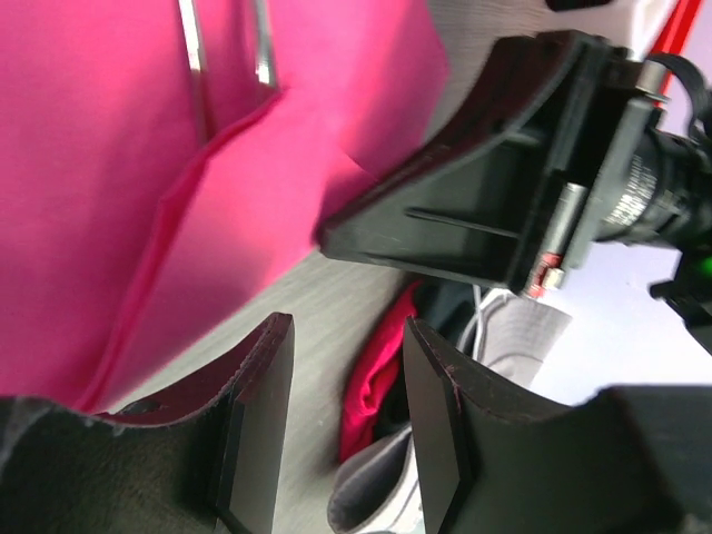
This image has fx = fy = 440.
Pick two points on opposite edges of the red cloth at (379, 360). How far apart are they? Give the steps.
Actual size: about 12.4 cm
Opposite edges: (341, 462), (407, 288)
Size in the image = sqrt((407 - 341)^2 + (462 - 288)^2) = 186 px
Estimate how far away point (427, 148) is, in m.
0.184
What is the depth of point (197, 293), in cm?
14.0
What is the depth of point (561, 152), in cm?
16.8
